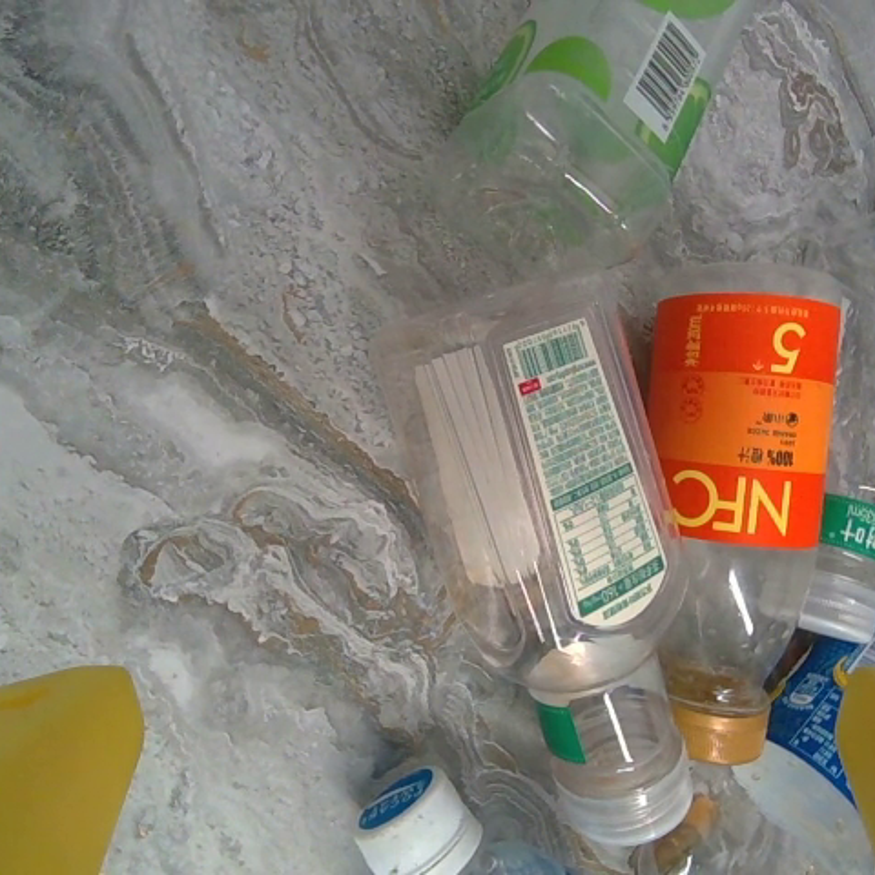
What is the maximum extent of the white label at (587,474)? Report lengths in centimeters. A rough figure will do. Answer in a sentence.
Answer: Along its longest axis, the white label at (587,474) measures 8 cm.
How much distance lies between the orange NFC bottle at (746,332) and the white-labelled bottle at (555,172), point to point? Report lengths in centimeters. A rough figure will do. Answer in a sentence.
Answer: The real-world distance between the orange NFC bottle at (746,332) and the white-labelled bottle at (555,172) is approximately 8 cm.
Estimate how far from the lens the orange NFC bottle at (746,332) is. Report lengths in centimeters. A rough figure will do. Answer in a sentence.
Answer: The distance from the camera to the orange NFC bottle at (746,332) is 21 cm.
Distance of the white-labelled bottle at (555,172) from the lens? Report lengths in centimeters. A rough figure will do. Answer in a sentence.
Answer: The distance between the lens and the white-labelled bottle at (555,172) is 18 cm.
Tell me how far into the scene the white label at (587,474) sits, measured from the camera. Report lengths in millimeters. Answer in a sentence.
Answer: The estimated depth of the white label at (587,474) from the camera is 178 mm.
